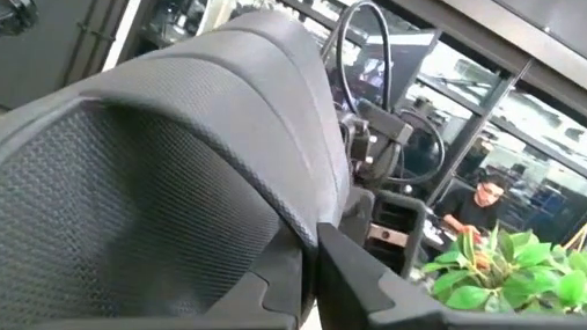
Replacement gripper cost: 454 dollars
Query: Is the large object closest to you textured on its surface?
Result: Yes, it is textured.
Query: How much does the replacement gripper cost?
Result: The replacement gripper costs 454 dollars.
Query: How far is the point at (x=268, y=94) from me, looking through this camera? Round it.
Result: 0.1 m
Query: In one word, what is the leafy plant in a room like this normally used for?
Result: Decoration
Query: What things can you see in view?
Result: Textured grey object, black gripper, cables, green plant, person
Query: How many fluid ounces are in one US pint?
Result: There are 16 US fluid ounces in one US pint.
